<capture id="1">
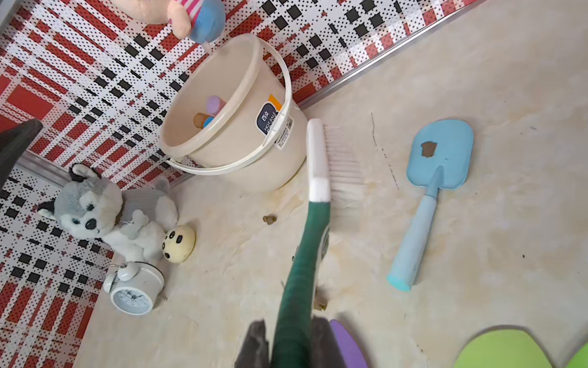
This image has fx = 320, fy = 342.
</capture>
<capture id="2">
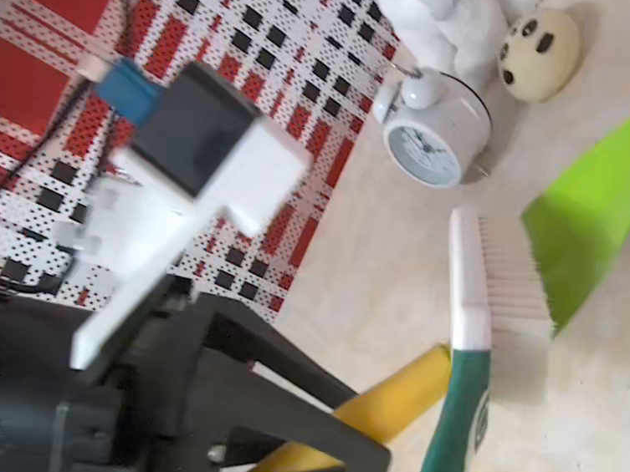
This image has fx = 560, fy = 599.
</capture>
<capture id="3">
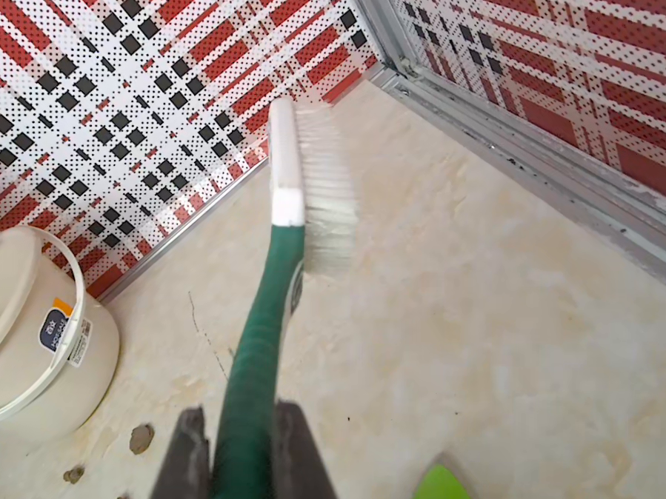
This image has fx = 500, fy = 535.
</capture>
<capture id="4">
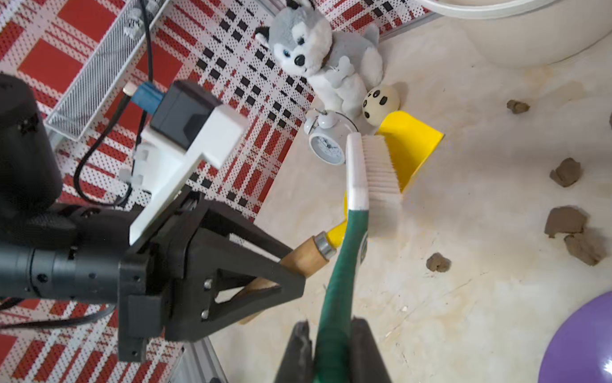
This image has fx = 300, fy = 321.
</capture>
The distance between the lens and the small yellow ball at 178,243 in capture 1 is 62.0 cm.
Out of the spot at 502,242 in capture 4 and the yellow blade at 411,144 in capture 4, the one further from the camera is the spot at 502,242 in capture 4.
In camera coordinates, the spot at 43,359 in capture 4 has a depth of 64.3 cm.
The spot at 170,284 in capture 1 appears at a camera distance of 62.8 cm.
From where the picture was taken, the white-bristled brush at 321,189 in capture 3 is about 16.3 cm away.
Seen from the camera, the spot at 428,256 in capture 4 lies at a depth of 34.2 cm.
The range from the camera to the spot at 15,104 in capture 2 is 64.9 cm.
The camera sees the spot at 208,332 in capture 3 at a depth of 58.7 cm.
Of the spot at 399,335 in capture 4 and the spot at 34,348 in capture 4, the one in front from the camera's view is the spot at 399,335 in capture 4.
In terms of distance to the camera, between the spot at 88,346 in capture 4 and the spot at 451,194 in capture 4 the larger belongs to the spot at 88,346 in capture 4.
